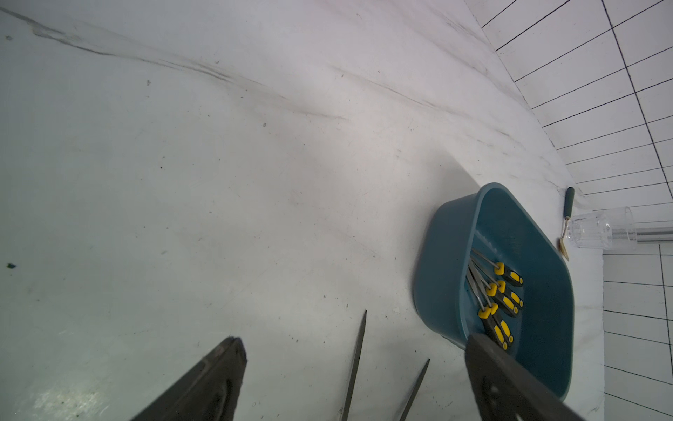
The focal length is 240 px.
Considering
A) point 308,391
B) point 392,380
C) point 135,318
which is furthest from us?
point 392,380

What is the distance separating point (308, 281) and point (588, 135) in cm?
67.5

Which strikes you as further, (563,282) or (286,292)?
(563,282)

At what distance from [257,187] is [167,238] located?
0.210 feet

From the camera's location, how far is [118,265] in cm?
13.3

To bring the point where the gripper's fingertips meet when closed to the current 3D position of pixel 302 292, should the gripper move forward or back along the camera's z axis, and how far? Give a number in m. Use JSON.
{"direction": "forward", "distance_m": 0.094}

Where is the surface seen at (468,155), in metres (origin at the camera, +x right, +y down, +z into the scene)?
(0.179, -0.076, 0.348)

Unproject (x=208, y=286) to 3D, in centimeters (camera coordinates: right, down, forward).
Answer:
(-9.1, 4.6, 15.5)

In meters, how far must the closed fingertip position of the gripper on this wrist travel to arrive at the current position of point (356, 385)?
0.143

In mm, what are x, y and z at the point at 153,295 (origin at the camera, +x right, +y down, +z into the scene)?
(-114, 47, 140)

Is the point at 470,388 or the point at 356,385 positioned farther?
the point at 470,388

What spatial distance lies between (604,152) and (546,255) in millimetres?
416

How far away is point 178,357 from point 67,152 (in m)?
0.124

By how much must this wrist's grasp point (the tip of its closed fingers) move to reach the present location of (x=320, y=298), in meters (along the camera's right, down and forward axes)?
(-0.021, 0.017, 0.101)

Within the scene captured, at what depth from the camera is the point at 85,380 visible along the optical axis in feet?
0.399

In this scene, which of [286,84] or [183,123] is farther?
[286,84]

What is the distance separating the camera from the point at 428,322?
233mm

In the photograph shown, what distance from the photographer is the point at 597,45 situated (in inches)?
15.59

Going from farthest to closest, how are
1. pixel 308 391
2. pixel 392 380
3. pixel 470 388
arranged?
pixel 470 388, pixel 392 380, pixel 308 391

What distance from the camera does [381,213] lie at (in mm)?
243

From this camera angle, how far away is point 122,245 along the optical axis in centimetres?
13.5

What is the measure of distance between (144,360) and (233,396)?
0.306 feet

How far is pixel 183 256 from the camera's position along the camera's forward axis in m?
0.150

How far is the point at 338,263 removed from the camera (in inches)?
8.25

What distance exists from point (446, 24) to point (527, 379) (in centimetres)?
43.6

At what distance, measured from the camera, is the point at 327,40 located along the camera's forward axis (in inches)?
9.17

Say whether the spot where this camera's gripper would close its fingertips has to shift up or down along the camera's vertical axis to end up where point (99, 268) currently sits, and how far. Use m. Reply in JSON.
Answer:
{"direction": "up", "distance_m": 0.021}
